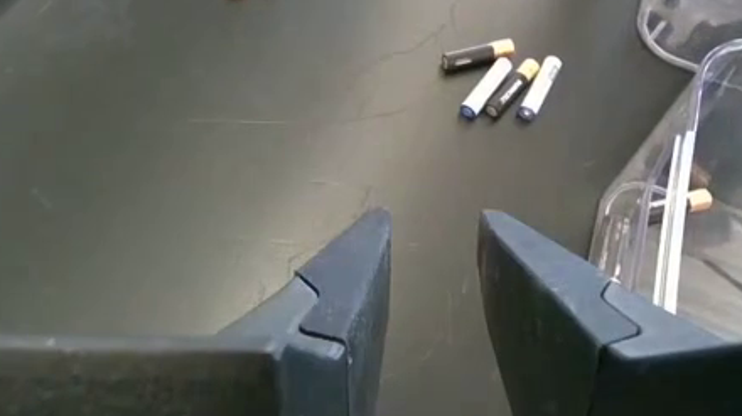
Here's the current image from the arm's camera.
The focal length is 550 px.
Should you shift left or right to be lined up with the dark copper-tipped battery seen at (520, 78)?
right
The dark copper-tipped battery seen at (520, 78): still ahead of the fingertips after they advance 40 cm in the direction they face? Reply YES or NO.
NO
